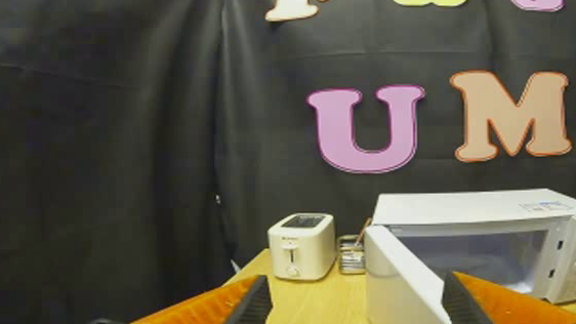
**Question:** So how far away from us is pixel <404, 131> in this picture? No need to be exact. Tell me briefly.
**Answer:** Pixel <404, 131> sits 32 in from the camera.

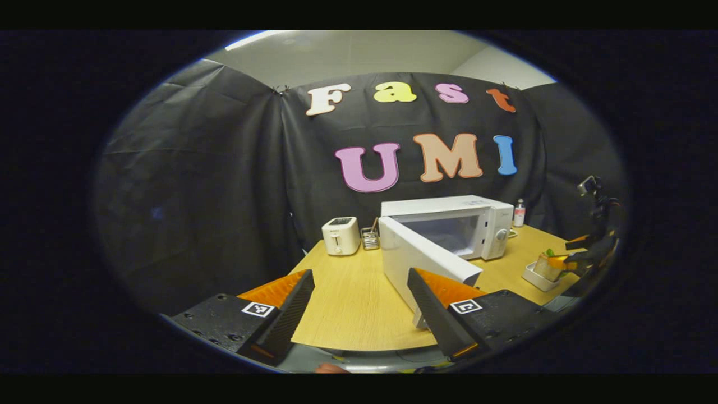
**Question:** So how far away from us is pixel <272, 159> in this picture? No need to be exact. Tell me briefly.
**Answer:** Pixel <272, 159> sits 32 in from the camera.

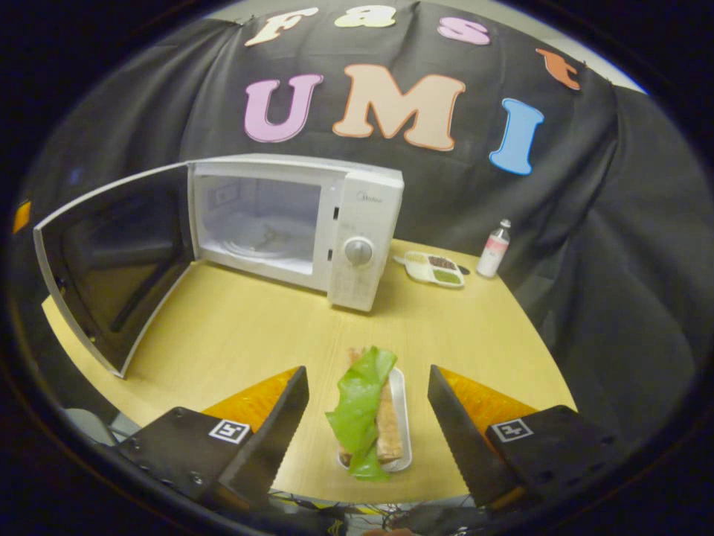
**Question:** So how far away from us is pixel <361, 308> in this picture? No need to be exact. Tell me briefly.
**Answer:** Pixel <361, 308> sits 16 in from the camera.

